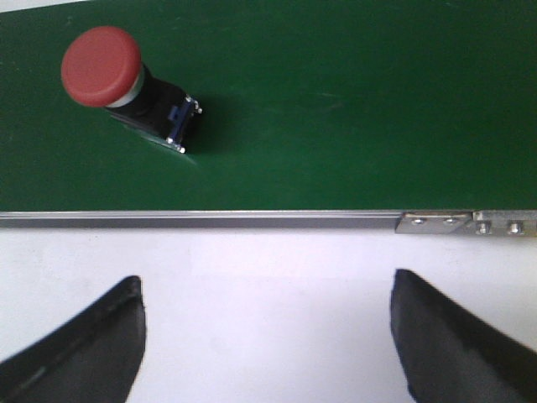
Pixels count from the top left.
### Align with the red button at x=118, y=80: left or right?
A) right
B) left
B

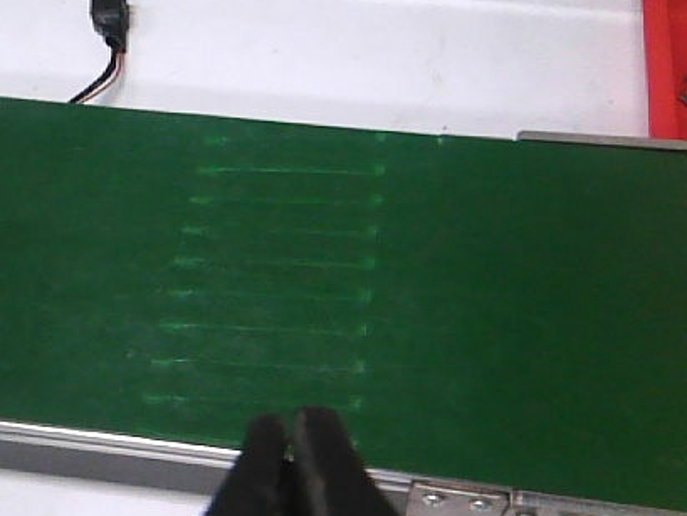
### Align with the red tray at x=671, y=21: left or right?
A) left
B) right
B

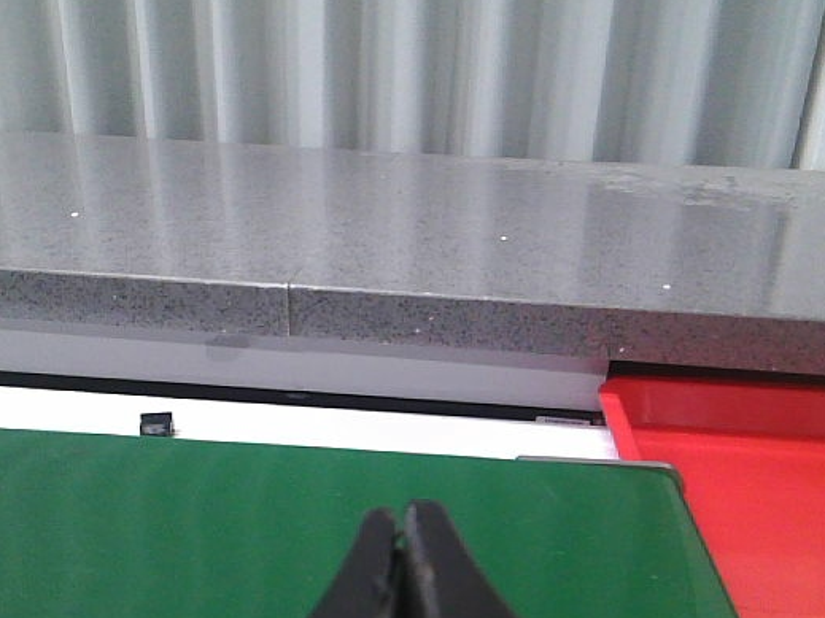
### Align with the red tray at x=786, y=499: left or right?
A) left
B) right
B

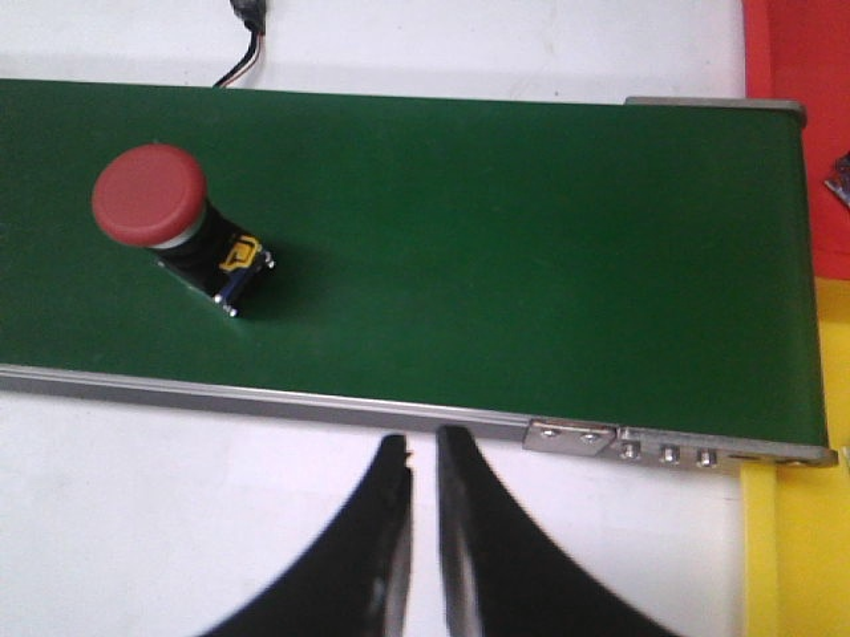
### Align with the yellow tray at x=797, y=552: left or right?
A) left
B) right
B

